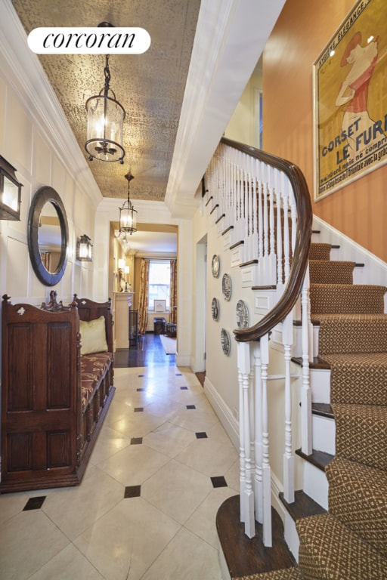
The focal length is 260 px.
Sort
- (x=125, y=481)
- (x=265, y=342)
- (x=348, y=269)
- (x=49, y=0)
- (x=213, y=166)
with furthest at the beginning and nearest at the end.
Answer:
1. (x=213, y=166)
2. (x=348, y=269)
3. (x=125, y=481)
4. (x=49, y=0)
5. (x=265, y=342)

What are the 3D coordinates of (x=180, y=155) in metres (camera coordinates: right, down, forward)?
(-0.15, -1.58, 3.00)

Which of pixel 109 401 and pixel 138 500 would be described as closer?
pixel 138 500

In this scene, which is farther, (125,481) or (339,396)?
(125,481)

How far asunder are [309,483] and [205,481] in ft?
3.20

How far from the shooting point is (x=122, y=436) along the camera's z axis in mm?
2564

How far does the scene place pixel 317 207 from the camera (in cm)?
298

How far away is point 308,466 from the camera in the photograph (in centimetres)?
126

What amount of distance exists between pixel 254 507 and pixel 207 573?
0.41 meters

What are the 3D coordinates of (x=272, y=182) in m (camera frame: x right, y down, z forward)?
(0.54, -0.74, 1.75)

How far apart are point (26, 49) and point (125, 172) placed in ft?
6.75

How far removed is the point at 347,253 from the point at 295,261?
1.58 meters

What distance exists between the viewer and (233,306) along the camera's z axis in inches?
102

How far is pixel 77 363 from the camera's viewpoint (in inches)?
77.8

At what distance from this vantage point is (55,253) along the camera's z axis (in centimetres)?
276

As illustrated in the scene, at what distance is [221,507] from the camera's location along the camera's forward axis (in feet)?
4.57

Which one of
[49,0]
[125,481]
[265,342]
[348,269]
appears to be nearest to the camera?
[265,342]

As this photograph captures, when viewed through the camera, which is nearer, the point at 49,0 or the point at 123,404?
the point at 49,0

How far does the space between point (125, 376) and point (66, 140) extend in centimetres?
357

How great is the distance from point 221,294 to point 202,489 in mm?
1832

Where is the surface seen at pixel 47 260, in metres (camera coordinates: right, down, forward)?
(-1.45, -0.30, 2.54)

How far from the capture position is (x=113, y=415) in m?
3.01

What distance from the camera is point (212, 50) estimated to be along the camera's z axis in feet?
5.27
